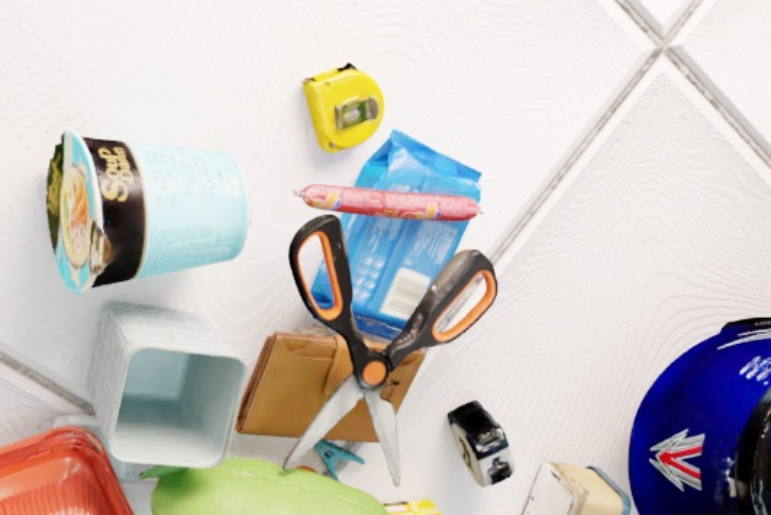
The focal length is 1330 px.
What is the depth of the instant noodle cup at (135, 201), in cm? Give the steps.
Edges: (47, 211), (249, 211)
Physical size ≈ 14.1 cm
Apparent size = 249 − 47 = 202 px
Depth = focal length × physical size / apparent size = 1330 × 14.1 / 202 = 92.8 cm
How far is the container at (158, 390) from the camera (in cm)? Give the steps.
Edges: (136, 304), (136, 478)
Physical size ≈ 12.8 cm
Apparent size = 478 − 304 = 174 px
Depth = focal length × physical size / apparent size = 1330 × 12.8 / 174 = 97.8 cm
